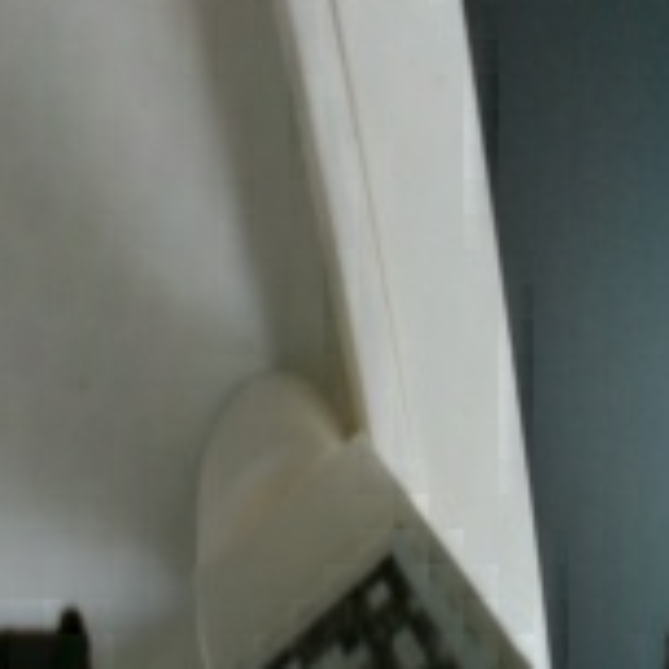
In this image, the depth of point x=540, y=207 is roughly 15.5 cm.
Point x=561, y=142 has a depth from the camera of 15.4 cm.
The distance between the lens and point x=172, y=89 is 13.4 cm.
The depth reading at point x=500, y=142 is 15.1 cm.
